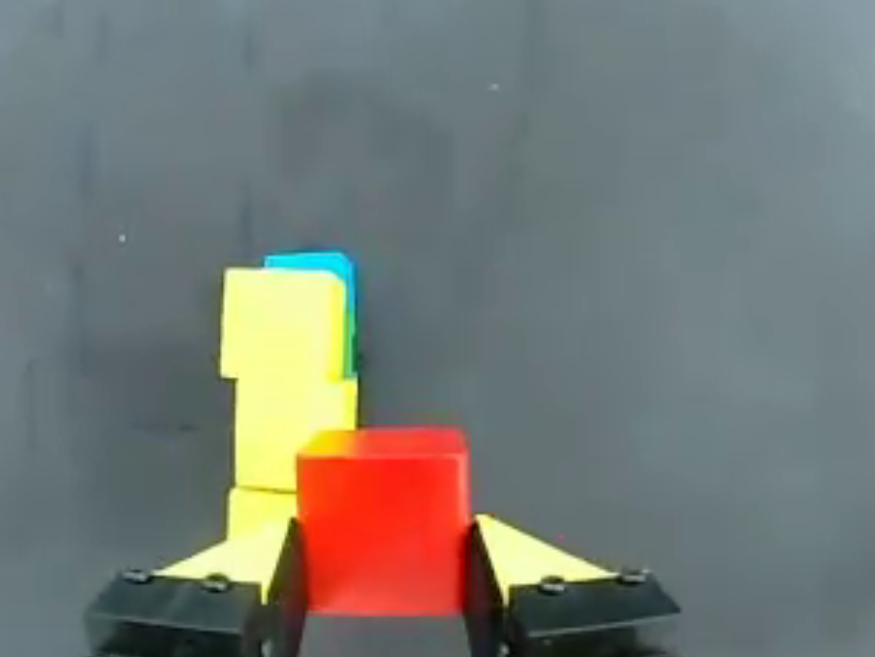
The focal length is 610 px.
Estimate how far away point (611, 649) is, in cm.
7.0
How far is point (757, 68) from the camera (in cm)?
25.2
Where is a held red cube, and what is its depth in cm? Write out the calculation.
Location: (382, 518)
Edge pixels: (297, 521), (472, 521)
Apparent span = 472 - 297 = 175 px
Actual span ≈ 3.1 cm
Depth = focal length · actual span / apparent span = 610 · 3.1 / 175 = 10.8 cm
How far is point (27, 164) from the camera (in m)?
0.273
